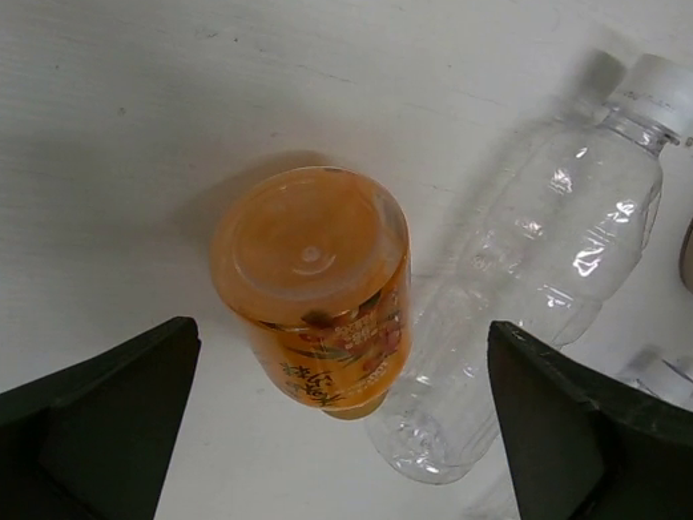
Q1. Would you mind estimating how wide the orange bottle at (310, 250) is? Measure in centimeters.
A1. 5.6 cm or so.

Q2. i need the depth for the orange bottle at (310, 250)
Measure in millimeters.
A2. I'd estimate 152 mm.

